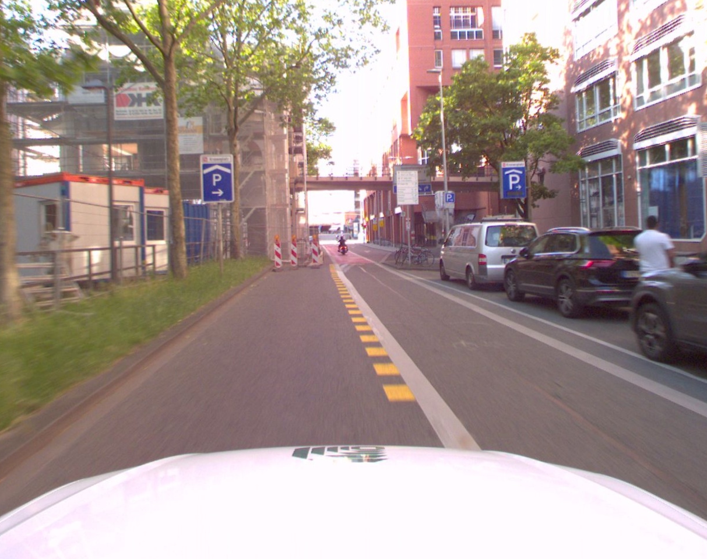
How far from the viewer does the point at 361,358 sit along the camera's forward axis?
719 cm

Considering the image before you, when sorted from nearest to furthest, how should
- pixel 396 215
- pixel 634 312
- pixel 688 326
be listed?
pixel 688 326, pixel 634 312, pixel 396 215

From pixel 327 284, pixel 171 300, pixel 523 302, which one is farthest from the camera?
pixel 327 284

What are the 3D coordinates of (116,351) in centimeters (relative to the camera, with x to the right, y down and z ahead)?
(-284, 83, 671)

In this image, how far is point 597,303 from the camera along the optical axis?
32.5ft

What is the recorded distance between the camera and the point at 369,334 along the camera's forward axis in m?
8.76

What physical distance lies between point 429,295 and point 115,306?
7.80 m

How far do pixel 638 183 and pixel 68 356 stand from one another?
23104mm

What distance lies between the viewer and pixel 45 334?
6249mm

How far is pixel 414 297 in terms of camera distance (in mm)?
13981

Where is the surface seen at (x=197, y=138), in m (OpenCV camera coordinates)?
(-8.78, -7.79, 30.66)

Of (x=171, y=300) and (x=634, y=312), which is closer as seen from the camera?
(x=634, y=312)

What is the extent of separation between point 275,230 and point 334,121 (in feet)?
99.4

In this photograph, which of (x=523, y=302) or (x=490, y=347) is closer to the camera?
(x=490, y=347)

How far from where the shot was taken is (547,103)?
85.9 ft

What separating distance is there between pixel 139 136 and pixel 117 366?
27297mm

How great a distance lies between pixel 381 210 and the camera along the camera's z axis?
7885 centimetres

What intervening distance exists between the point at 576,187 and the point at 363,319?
21.7 meters

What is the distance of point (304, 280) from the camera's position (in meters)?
20.0

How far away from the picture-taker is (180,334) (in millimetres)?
8587

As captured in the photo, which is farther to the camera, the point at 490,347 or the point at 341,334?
the point at 341,334

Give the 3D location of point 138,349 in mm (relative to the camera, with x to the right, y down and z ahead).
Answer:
(-2762, 873, 7202)

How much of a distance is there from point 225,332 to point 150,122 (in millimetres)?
27316
